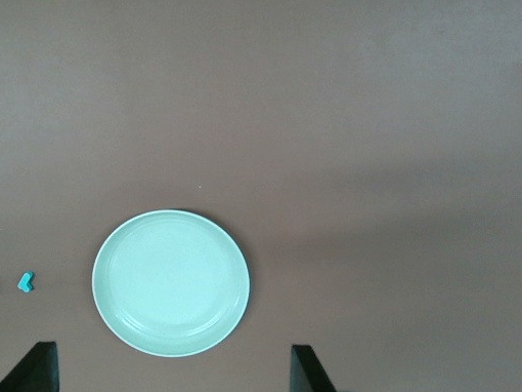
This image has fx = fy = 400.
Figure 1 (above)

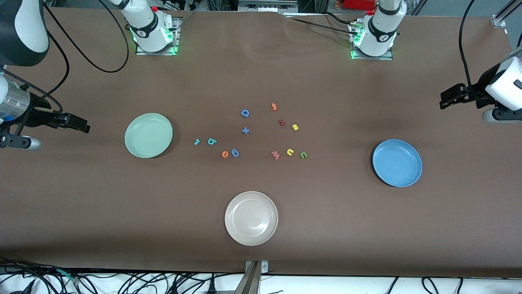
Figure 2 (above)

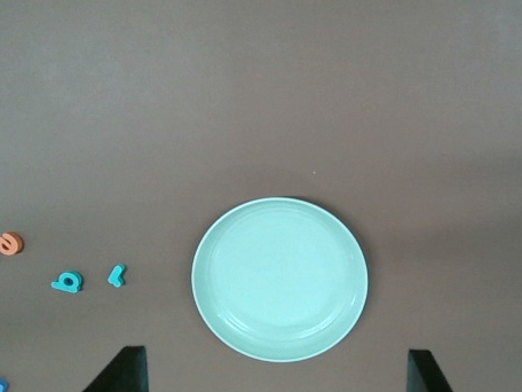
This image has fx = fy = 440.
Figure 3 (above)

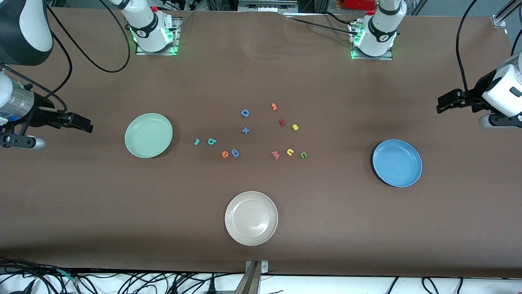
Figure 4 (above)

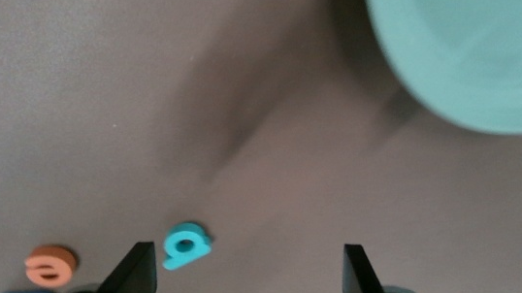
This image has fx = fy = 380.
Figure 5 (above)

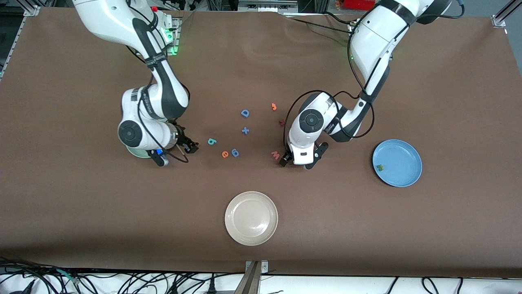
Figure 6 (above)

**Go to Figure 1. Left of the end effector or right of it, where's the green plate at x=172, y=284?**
left

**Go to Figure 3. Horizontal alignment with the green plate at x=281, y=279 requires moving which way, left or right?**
left

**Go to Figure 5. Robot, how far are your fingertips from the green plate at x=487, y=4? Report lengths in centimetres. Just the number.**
16.8

